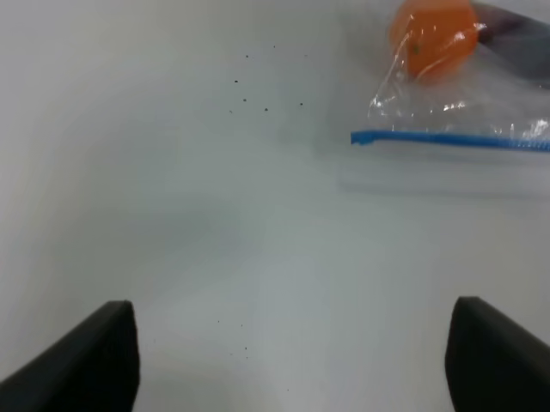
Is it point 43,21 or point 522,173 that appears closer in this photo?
point 522,173

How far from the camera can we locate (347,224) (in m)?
0.429

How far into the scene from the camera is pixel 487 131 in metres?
0.468

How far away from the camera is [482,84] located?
0.494 m

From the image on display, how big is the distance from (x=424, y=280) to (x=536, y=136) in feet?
0.567

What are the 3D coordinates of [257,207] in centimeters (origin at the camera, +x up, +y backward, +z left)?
(-0.4, -44.0, 1.4)

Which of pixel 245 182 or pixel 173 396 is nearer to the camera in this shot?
pixel 173 396

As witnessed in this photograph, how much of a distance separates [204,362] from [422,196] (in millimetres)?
220

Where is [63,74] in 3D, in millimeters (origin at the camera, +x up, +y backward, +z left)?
(127, -520, 207)

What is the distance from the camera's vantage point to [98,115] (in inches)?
19.42

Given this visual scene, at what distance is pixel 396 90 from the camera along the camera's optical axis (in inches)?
19.42

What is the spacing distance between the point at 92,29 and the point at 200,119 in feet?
0.554

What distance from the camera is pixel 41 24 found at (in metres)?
0.554

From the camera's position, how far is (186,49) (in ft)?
1.735

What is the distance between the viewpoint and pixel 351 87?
498 millimetres

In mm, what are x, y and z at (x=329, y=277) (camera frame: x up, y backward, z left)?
(-59, -408, -44)

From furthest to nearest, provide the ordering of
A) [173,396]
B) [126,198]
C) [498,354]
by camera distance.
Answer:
[126,198] > [173,396] > [498,354]

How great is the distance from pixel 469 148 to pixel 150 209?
28.1 cm

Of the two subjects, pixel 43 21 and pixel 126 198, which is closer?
pixel 126 198

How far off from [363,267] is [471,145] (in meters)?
0.152

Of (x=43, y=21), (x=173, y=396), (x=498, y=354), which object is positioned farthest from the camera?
(x=43, y=21)

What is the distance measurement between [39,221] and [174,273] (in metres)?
0.127

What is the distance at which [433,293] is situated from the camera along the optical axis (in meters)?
0.399
